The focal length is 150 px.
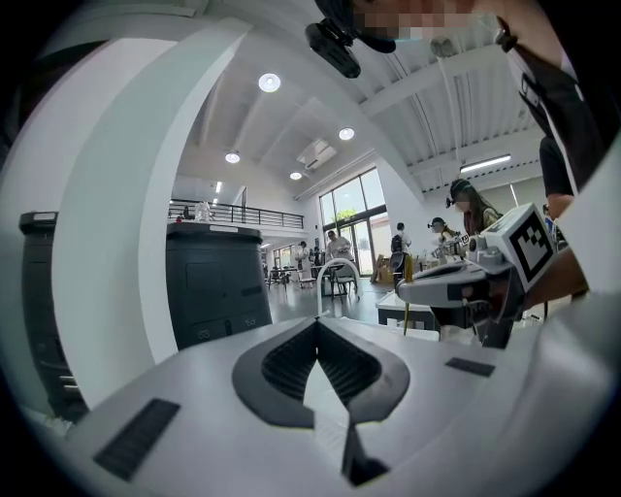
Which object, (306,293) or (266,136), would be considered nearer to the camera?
(306,293)

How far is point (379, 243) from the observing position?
494.7cm

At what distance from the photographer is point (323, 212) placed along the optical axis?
6.728 m

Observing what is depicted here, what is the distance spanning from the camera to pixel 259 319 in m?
0.707

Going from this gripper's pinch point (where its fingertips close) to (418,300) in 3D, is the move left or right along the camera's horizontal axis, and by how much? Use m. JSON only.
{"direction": "right", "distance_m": 0.115}

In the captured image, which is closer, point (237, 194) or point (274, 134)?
point (274, 134)

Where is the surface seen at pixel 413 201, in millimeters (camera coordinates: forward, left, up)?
(3746, -2989, 1384)

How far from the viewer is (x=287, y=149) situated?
4883 millimetres

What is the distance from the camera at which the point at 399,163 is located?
2.184m

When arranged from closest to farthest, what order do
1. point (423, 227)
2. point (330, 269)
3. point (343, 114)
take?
point (343, 114) → point (330, 269) → point (423, 227)

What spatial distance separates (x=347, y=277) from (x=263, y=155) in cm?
542.3

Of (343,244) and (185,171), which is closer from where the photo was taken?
(343,244)

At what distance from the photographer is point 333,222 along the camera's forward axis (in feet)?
20.799

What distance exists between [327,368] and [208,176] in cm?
638.1

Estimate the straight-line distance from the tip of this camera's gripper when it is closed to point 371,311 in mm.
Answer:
2435

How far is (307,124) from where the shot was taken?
3.902 metres

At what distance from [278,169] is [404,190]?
5.077 m

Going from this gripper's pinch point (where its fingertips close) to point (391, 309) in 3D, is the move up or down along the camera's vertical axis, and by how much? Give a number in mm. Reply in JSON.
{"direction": "down", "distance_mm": 372}

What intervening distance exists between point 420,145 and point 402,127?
608mm

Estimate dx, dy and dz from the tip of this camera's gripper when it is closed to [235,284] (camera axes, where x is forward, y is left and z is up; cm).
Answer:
(53.6, 38.3, -12.5)

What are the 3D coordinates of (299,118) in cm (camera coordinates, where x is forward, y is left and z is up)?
(365.6, 42.7, 399.9)

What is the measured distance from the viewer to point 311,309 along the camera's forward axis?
2.556 m

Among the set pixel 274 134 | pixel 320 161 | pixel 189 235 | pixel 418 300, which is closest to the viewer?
pixel 418 300

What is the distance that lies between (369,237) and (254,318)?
5.185m

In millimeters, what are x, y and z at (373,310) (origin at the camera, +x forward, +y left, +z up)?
(2166, -968, -1007)

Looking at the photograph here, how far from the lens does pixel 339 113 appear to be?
1.217 m

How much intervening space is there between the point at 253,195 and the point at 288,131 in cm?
282.0
